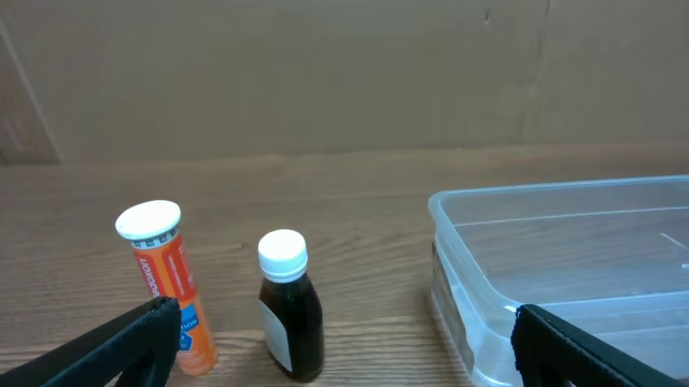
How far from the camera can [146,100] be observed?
0.548 metres

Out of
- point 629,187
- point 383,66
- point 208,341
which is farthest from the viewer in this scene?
point 383,66

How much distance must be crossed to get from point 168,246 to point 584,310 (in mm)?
245

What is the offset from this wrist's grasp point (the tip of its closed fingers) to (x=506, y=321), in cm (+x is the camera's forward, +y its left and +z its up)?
(8.6, -8.5, -3.3)

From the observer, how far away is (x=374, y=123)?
0.601 m

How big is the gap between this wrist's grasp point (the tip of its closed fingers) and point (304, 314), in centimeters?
13.8

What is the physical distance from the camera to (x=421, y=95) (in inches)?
23.05

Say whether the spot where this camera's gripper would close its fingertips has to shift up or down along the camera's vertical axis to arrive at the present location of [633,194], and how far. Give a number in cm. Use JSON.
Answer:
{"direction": "up", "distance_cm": 3.4}

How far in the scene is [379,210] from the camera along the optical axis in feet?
1.482

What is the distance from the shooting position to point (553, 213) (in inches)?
12.41

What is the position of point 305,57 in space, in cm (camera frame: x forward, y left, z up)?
(54.1, 6.3, 21.3)

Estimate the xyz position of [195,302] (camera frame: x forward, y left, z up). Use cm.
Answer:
(22.8, 9.8, -7.1)

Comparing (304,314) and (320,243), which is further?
(320,243)

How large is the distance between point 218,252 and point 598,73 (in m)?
0.670

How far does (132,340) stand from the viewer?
0.075 m

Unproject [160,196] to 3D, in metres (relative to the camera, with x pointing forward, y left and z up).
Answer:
(0.488, 0.259, -0.002)

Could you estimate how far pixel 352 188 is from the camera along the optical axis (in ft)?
1.642

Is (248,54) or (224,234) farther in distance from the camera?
(248,54)

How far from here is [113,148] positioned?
579 millimetres

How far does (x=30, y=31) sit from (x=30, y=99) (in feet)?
0.335

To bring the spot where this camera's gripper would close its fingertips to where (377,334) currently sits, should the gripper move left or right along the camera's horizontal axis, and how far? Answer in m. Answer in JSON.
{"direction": "right", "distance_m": 0.027}

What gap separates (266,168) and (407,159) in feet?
0.763

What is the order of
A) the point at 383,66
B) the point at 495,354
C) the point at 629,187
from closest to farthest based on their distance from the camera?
the point at 495,354
the point at 629,187
the point at 383,66

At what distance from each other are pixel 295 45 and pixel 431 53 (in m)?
0.214

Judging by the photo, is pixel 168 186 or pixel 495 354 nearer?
pixel 495 354

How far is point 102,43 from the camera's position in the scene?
50.5 cm

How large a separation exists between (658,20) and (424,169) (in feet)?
1.490
